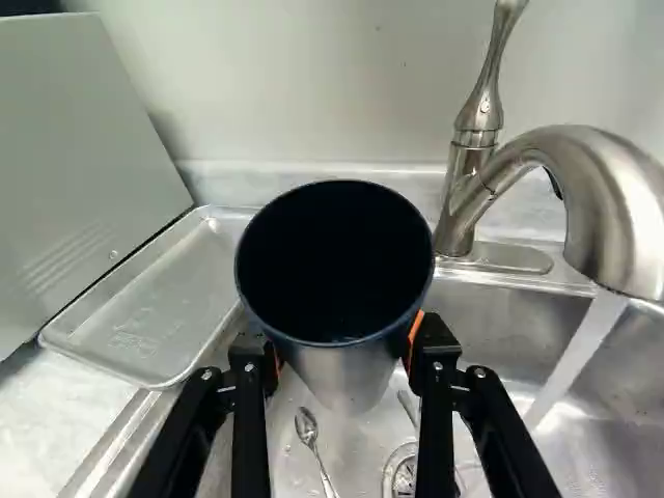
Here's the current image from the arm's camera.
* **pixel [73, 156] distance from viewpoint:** 309 mm.
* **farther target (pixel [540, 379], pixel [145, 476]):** Pixel [540, 379].
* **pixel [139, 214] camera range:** 403 mm.
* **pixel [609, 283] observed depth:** 104 mm.
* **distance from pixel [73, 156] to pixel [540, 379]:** 733 mm.
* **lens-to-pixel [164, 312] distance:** 338 mm.
